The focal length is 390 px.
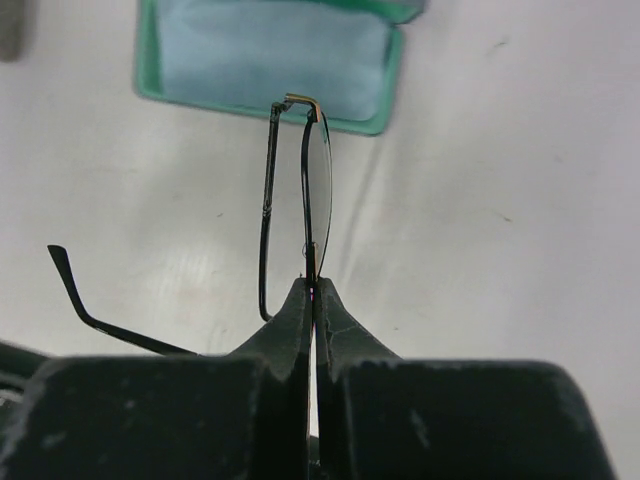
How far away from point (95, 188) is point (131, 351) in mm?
125

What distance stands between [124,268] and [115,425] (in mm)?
283

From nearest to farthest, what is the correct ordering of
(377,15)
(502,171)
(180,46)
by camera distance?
1. (377,15)
2. (180,46)
3. (502,171)

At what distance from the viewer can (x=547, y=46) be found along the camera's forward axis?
0.802 ft

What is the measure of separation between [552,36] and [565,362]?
0.226 meters

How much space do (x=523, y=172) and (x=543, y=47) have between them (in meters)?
0.078

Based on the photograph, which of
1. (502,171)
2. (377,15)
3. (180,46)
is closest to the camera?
(377,15)

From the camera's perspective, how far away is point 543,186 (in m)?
0.262

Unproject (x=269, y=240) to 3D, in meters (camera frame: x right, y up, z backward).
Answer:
(-0.036, 0.001, -0.276)

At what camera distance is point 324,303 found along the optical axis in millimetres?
114

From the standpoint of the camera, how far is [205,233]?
0.277m

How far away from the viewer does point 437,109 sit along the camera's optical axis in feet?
0.835

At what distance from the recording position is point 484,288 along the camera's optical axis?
10.94 inches

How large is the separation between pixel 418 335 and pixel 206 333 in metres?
0.158

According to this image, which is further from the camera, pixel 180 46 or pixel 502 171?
pixel 502 171

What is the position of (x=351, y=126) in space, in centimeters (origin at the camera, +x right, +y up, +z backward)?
(2.0, 7.3, -24.9)

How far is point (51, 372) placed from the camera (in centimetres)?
3.4

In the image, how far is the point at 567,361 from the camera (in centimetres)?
28.7

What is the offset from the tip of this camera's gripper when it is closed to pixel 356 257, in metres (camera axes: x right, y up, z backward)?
(0.028, 0.005, -0.127)

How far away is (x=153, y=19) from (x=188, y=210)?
0.120 meters

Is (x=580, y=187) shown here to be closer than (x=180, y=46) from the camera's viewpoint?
No

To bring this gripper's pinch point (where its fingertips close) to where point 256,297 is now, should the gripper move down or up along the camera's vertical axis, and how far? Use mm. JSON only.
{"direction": "down", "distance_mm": 24}

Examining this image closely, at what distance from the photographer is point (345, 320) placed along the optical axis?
10.1 cm

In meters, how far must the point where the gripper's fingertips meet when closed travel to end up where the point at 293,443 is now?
0.091

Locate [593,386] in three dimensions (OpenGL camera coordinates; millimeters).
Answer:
(206, -109, -291)

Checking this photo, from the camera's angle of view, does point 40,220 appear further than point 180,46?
Yes

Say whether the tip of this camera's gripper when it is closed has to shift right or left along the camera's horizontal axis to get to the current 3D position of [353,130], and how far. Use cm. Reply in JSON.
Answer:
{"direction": "right", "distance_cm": 2.3}
